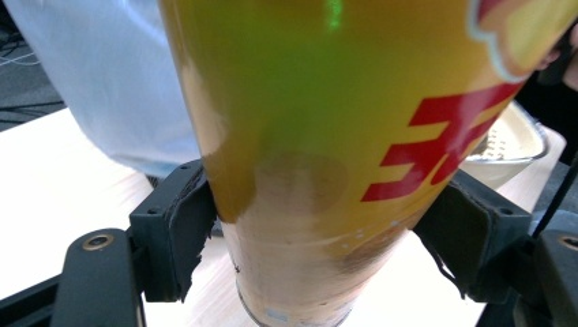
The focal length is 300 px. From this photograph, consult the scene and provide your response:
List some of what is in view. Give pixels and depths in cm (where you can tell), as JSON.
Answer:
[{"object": "snack canister", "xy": [321, 136], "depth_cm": 4.4}, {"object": "bowl", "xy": [513, 141]}, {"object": "bag-lined wastebasket", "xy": [102, 89]}]

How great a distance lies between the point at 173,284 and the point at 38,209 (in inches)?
15.70

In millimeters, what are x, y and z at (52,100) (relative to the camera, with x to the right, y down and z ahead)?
(-1181, -318, 1463)

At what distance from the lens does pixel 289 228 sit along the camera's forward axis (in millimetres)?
63

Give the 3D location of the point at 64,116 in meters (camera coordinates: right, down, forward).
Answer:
(-0.355, -0.075, 0.463)

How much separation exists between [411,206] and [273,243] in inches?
1.25

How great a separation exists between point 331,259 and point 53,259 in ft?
1.220

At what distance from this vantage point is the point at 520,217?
68mm

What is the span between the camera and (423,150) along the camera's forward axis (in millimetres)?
47

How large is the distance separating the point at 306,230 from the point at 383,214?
1.6 centimetres

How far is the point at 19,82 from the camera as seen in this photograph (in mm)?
1535

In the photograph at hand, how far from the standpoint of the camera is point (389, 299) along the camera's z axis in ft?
1.026

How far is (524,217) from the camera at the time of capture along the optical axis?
6.9 cm

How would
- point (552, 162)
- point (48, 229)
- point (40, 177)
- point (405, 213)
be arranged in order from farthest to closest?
point (552, 162) → point (40, 177) → point (48, 229) → point (405, 213)

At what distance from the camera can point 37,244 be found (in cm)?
32.9

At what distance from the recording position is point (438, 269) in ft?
1.079

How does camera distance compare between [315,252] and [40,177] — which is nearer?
[315,252]

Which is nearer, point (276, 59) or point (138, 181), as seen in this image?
point (276, 59)
